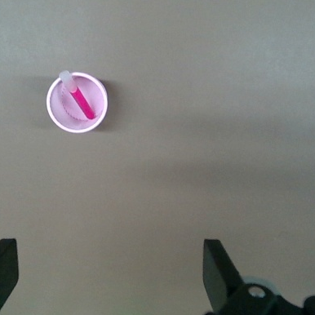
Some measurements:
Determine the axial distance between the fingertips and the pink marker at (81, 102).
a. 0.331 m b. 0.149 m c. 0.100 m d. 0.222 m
a
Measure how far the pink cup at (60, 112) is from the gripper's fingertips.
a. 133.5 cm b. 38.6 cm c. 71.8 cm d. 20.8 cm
b
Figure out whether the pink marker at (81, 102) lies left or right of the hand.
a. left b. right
a
